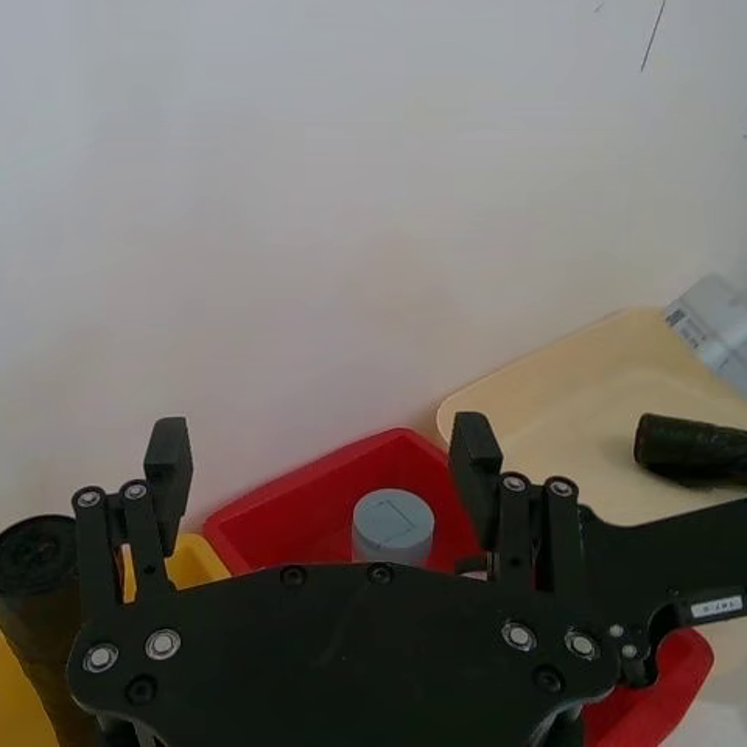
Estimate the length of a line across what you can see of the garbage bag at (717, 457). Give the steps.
True size ≈ 4.8 cm
Opposite edges: (713, 484), (723, 426)
Size in the image = √((723 - 713)² + (484 - 426)²) = 59 px
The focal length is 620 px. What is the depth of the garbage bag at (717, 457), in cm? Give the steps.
Distance from the camera = focal length × true size / size in the image = 620 × 4.8 / 59 = 50.4 cm
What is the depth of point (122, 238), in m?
0.304
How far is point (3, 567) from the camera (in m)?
0.250
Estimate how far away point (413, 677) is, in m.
0.098
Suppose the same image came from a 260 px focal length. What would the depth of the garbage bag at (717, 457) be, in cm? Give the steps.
Distance from the camera = focal length × true size / size in the image = 260 × 4.8 / 59 = 21.2 cm
